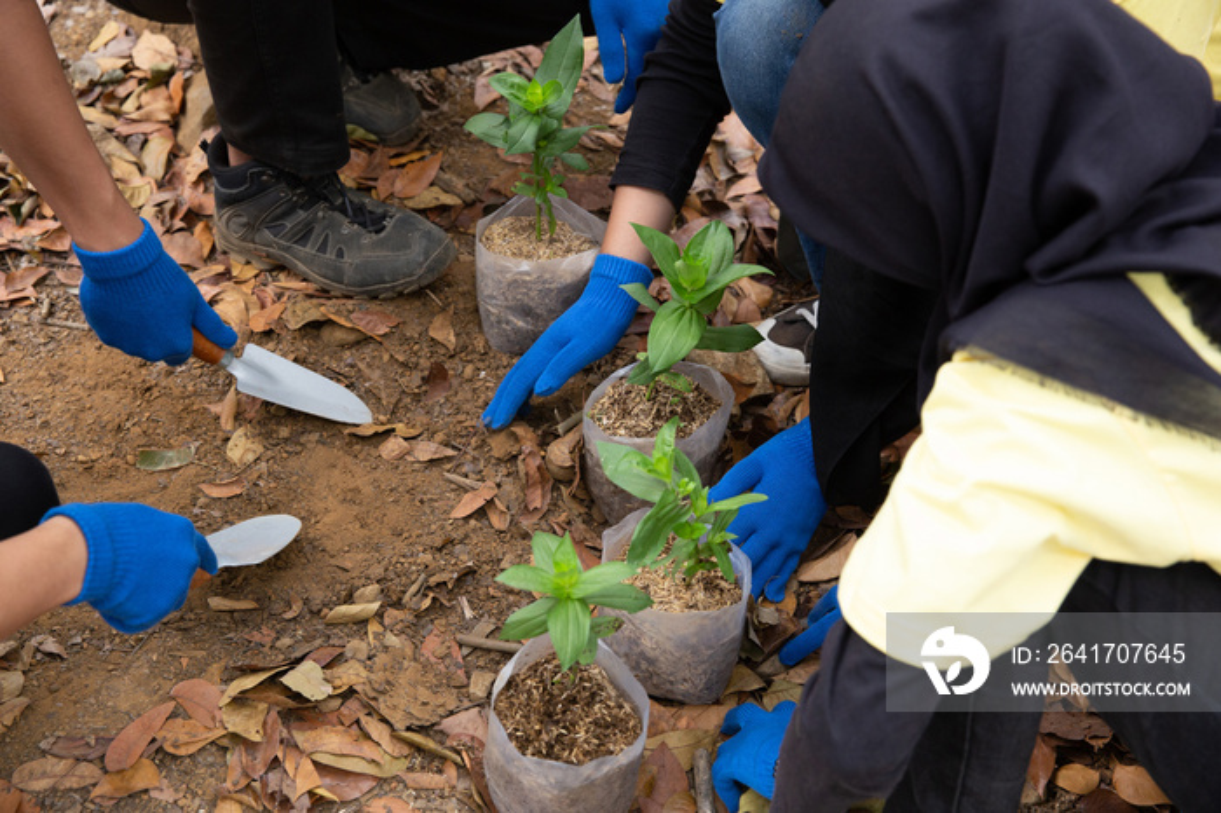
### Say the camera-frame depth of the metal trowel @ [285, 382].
Roughly 151.0 centimetres.

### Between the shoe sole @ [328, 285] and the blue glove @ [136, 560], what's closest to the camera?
That would be the blue glove.

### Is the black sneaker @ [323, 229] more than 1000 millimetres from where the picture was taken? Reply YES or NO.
YES

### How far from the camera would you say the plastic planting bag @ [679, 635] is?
I'd say 132.3 centimetres.

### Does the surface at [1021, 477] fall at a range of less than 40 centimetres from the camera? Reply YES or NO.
NO

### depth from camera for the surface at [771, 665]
Around 141.9 centimetres.

